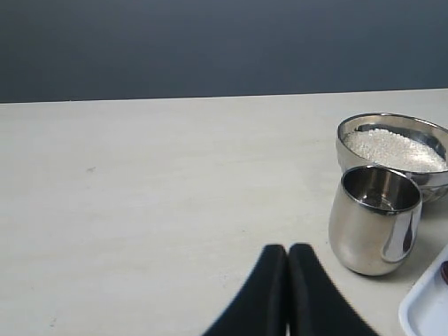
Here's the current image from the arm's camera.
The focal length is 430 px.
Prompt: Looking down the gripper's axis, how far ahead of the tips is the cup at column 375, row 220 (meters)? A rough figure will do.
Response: 0.16 m

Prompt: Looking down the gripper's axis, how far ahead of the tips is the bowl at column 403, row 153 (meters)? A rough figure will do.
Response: 0.29 m

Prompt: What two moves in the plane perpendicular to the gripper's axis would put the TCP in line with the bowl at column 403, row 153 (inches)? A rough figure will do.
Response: right 5 in / down 3 in

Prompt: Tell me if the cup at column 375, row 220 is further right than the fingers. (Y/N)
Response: Y

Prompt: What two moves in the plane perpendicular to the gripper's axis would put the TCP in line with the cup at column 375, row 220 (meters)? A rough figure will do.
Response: right 0.06 m / down 0.07 m

